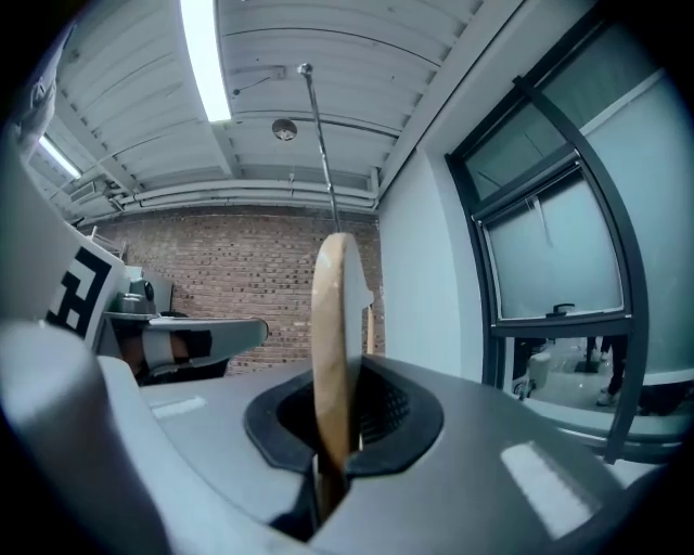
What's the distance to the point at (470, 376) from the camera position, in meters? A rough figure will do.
0.78
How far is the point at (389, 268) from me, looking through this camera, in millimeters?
1813
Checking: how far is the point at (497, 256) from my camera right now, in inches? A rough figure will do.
36
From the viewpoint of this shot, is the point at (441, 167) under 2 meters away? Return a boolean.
True
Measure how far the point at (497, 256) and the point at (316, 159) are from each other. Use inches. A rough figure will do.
78
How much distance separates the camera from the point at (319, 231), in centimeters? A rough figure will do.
194
